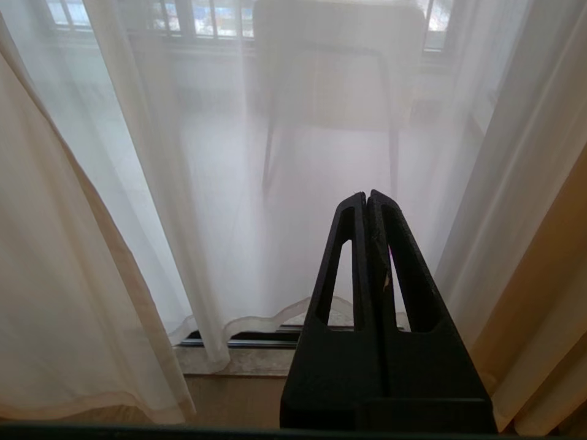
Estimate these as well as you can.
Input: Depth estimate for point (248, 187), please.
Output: About 0.736 m.
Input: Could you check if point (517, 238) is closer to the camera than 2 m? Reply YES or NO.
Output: YES.
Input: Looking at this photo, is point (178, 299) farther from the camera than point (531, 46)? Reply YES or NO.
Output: YES.
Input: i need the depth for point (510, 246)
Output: About 0.644 m.
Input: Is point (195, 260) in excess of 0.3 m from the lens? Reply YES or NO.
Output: YES.
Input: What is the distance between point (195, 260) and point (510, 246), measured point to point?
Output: About 0.582 m.
